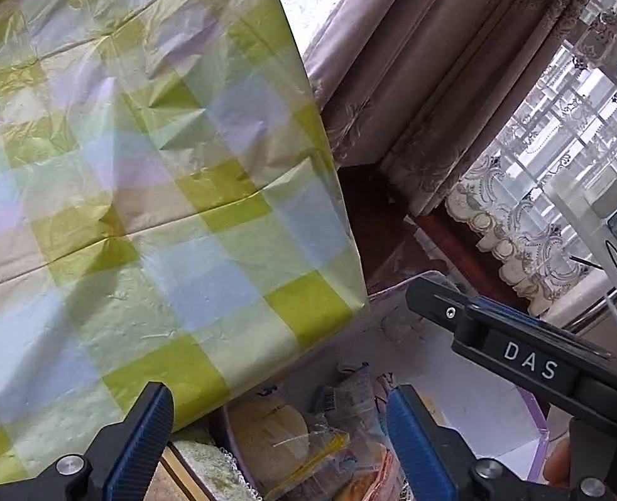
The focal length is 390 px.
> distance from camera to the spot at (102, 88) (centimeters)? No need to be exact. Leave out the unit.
29
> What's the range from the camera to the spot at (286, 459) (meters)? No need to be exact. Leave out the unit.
0.24
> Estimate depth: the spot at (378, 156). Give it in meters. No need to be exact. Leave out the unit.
1.71
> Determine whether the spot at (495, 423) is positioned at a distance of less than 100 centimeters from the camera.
yes
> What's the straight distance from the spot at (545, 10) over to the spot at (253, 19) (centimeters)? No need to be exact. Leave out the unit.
134
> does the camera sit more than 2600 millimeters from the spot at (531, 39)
no
